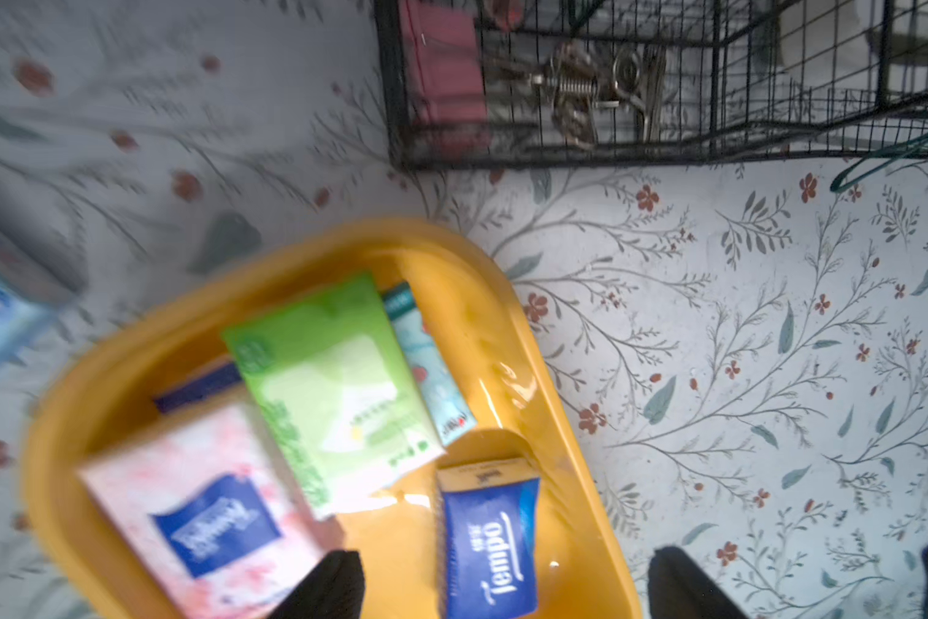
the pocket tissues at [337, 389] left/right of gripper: Left
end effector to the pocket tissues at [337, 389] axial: 57 mm
